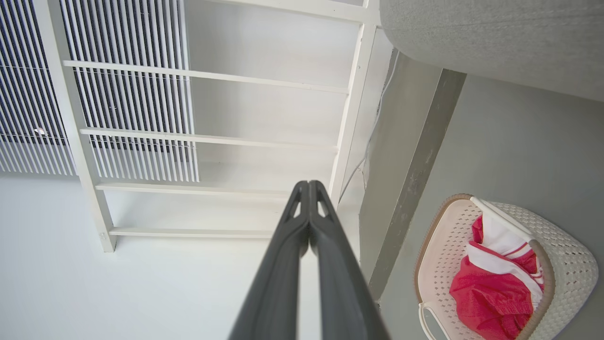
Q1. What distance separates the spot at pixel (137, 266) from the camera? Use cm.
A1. 87.1 cm.

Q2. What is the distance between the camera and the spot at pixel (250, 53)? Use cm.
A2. 85.9 cm.

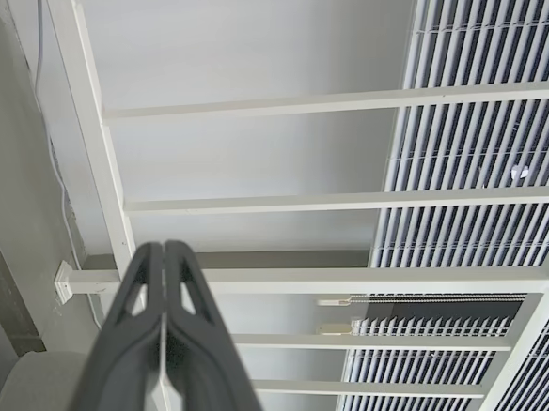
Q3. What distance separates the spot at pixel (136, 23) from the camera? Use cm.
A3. 86.3 cm.

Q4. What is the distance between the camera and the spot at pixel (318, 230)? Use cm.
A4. 118.3 cm.

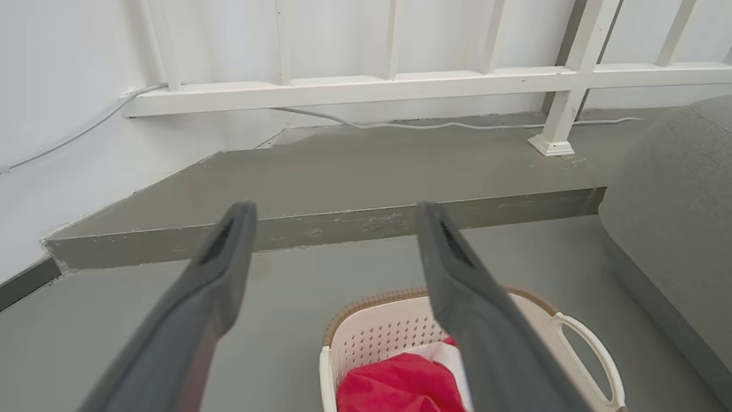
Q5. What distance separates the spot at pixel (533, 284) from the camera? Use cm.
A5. 69.8 cm.

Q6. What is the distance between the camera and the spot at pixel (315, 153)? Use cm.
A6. 85.7 cm.

